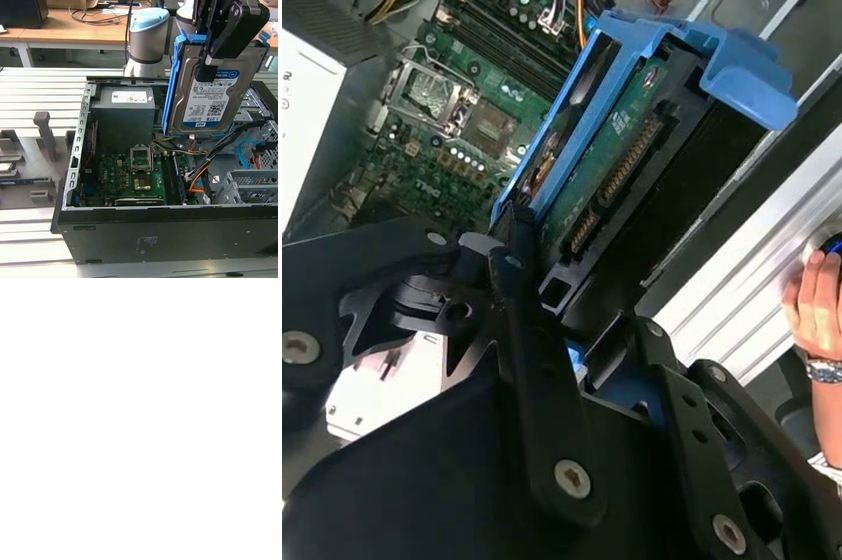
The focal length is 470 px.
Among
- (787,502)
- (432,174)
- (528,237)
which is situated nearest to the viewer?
(787,502)

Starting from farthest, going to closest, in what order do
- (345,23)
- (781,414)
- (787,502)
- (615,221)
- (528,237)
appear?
(781,414), (345,23), (528,237), (615,221), (787,502)

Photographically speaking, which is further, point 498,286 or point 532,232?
point 532,232

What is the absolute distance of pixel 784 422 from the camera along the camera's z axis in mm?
724

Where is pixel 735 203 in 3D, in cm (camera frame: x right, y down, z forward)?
(10.9, -4.8, 30.1)

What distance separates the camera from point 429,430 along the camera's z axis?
2.66 inches

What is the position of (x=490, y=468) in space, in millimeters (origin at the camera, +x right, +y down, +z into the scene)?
(-11, 28, 67)

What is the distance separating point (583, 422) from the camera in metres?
0.075

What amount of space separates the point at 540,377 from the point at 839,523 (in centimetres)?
6.0

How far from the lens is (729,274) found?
53.8cm

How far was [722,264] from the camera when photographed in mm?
530

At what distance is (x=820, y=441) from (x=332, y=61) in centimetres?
76.3

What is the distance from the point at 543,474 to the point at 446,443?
1.6 centimetres

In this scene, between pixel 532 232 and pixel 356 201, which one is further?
pixel 356 201

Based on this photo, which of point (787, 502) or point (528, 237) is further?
point (528, 237)

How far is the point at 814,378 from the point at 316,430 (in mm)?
642

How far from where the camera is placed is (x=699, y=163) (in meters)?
0.115

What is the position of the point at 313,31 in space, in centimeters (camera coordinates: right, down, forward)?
(-15.5, -15.5, 27.4)

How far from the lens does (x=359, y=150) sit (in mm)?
423

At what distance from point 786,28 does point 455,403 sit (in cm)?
43.1

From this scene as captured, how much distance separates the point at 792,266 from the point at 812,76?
29.8cm

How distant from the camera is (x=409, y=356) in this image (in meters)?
0.590

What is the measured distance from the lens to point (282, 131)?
279 millimetres
